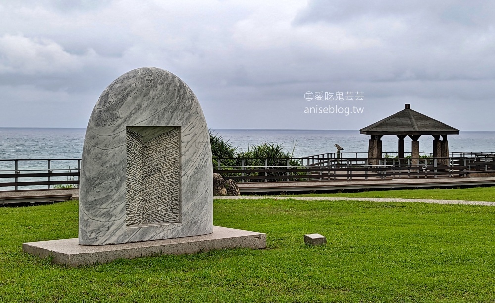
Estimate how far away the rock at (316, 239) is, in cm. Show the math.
Edge pixels: (304, 240), (326, 238)
Actual size: about 32.7 cm
Size in pixels = sqrt((326 - 304)^2 + (240 - 238)^2) = 22 px
Focal length: about 530 px
Depth = focal length * actual size / size in pixels = 530 * 32.7 / 22 = 787.8 cm
